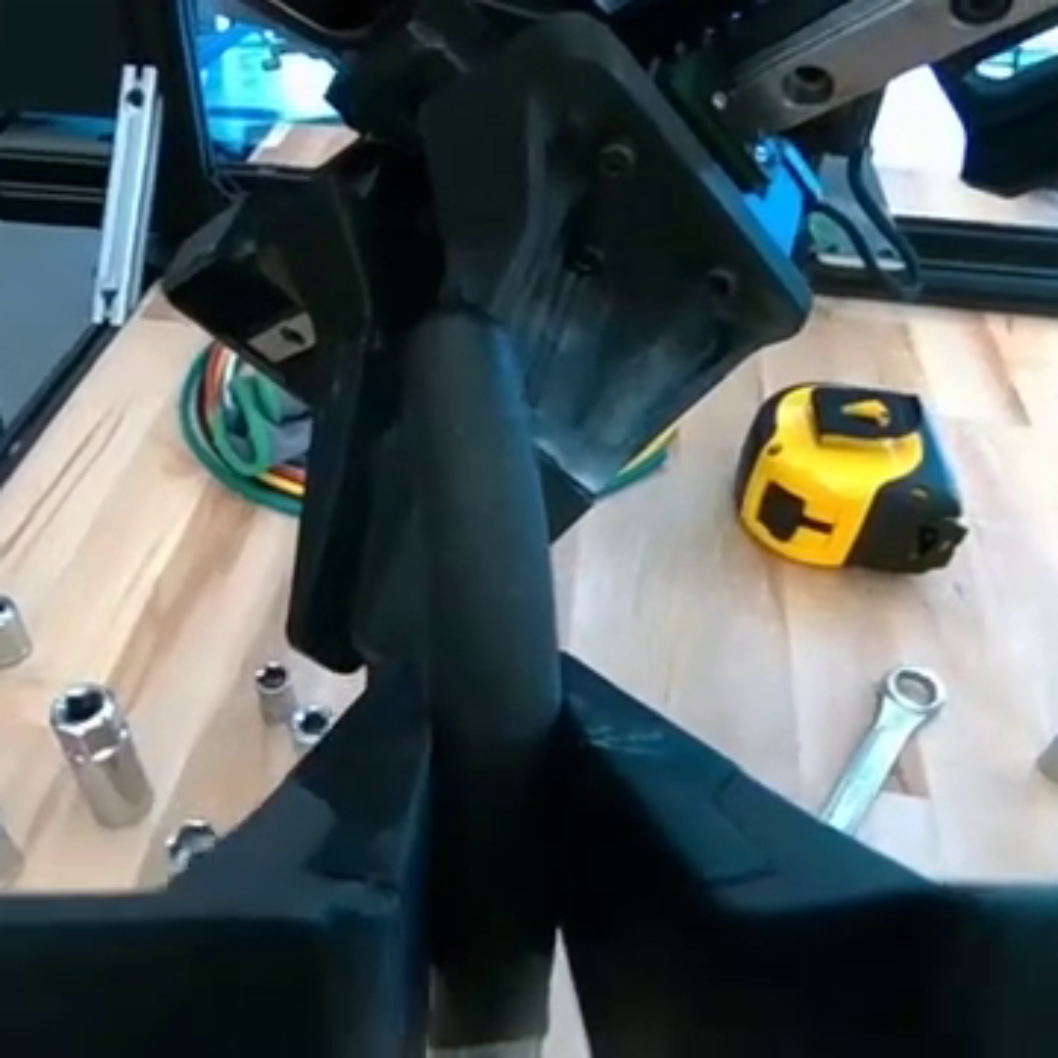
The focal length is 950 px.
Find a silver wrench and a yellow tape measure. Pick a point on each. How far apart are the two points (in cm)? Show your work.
Silver wrench: pixel (883, 739), depth ≈ 34.4 cm
Yellow tape measure: pixel (844, 474), depth ≈ 38.5 cm
Difference across the image ≈ 9.9 cm
Depth difference = 38.5 - 34.4 = 4.1 cm
Straight-line distance = √(difference across the image² + depth difference²) = √(9.9² + 4.1²) = 10.7 cm
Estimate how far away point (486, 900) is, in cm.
8.5
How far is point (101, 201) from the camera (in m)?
0.653
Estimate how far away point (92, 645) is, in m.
0.382
